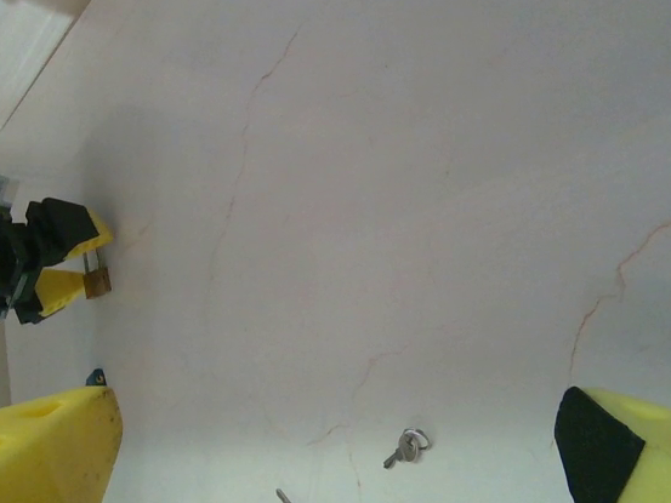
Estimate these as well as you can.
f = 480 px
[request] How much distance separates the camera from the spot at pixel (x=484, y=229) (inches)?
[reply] Around 9.3in
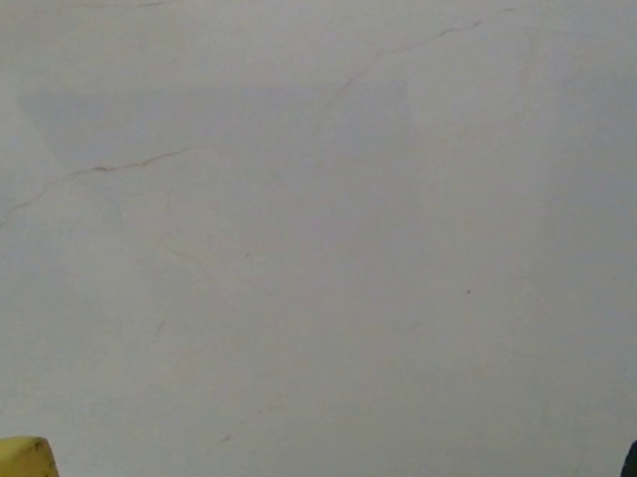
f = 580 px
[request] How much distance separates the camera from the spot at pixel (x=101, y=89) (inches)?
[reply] Around 13.3in
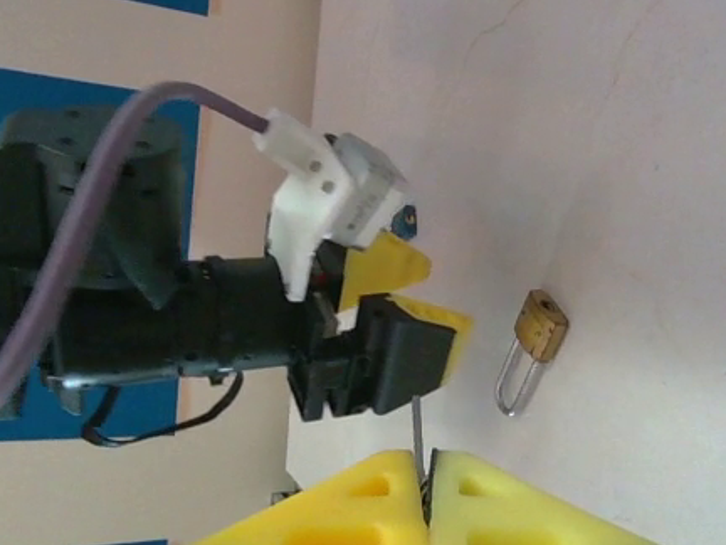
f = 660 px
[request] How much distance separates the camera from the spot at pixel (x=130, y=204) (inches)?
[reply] Around 10.4in
